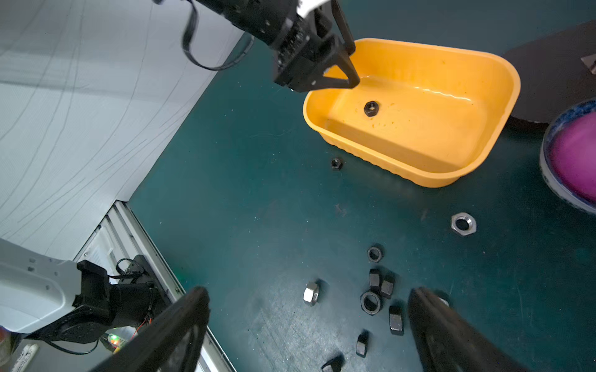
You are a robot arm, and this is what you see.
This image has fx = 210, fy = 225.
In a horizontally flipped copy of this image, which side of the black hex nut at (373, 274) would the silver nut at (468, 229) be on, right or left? Left
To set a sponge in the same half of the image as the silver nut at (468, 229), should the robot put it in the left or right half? Right
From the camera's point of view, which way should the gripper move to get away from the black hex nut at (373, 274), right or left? Left
